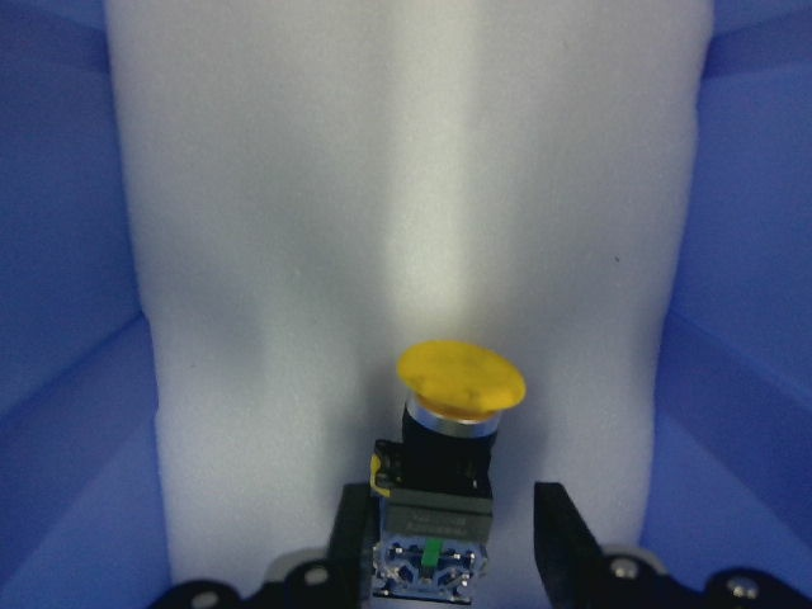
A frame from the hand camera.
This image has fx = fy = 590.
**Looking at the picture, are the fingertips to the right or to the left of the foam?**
right

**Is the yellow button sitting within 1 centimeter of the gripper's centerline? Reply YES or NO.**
NO

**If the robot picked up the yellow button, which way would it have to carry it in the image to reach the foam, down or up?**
up

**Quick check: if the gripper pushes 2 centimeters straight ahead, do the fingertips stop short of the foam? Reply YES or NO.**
YES

